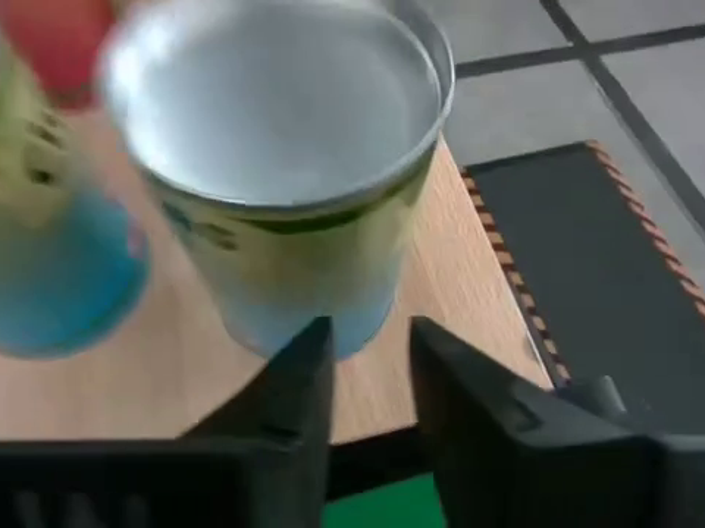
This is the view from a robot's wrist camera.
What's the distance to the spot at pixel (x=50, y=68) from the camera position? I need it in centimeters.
Looks like 19.2 cm.
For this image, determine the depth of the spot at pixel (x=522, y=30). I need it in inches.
Maybe 68.9 in.
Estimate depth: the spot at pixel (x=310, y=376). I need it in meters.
Looks like 0.074 m.
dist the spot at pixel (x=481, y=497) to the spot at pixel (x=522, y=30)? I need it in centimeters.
Around 199.6 cm, point to point.
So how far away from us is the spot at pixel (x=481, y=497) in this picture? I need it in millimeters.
Its depth is about 69 mm.
